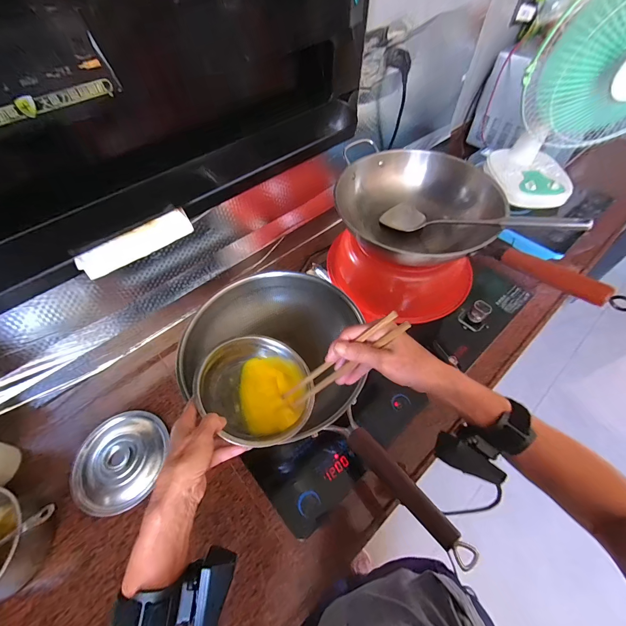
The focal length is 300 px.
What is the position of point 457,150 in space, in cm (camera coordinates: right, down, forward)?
(52.1, -58.7, 107.9)

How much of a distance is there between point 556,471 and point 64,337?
2.509ft

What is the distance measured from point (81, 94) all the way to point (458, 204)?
2.167ft

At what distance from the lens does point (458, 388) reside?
29.6cm

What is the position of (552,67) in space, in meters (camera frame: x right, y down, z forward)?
(0.455, -0.467, 0.568)

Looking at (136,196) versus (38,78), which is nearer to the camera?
(38,78)

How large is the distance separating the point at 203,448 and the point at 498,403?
30.1 cm

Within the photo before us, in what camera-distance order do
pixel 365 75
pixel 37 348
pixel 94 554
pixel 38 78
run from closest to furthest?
pixel 38 78 → pixel 94 554 → pixel 37 348 → pixel 365 75

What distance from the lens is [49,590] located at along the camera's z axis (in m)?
0.46

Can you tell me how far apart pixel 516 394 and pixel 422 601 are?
1915mm

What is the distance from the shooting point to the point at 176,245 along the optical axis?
60.6 cm

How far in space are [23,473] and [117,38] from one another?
0.88 m

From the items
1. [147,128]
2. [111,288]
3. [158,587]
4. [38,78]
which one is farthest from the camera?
[111,288]

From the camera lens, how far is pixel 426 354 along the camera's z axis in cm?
31.3

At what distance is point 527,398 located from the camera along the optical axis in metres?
1.85

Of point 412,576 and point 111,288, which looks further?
point 111,288

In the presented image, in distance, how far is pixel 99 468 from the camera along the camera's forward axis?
52.4 centimetres

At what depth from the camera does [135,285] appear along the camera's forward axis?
1.984 feet

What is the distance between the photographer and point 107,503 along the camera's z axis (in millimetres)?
516

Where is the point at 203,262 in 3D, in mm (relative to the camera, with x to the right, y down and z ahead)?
(-245, -113, 670)

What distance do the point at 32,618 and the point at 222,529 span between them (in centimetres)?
28.7

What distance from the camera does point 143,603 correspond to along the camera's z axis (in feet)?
0.80
